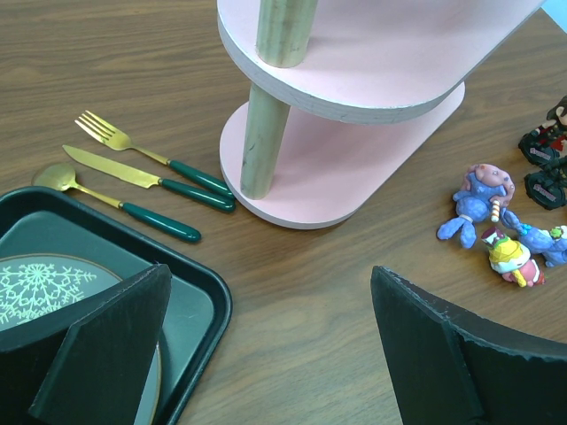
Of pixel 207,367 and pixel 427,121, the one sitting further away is pixel 427,121.
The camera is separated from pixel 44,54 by 42.2 cm.
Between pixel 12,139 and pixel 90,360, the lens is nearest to pixel 90,360.
